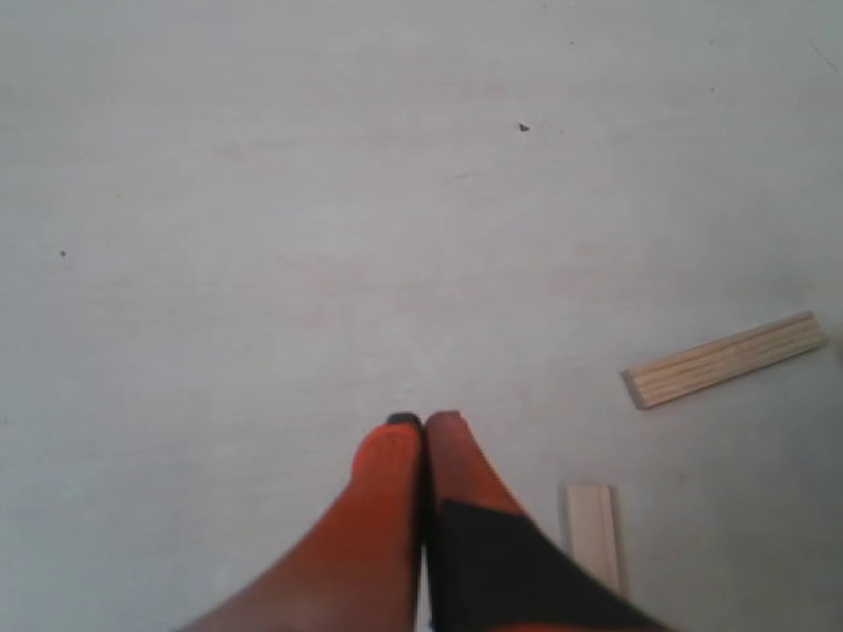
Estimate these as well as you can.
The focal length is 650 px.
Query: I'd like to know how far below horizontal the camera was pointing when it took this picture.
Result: 64°
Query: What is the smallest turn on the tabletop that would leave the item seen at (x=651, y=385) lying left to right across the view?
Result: 20°
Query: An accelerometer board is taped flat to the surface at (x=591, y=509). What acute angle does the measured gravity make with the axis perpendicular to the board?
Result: 3°
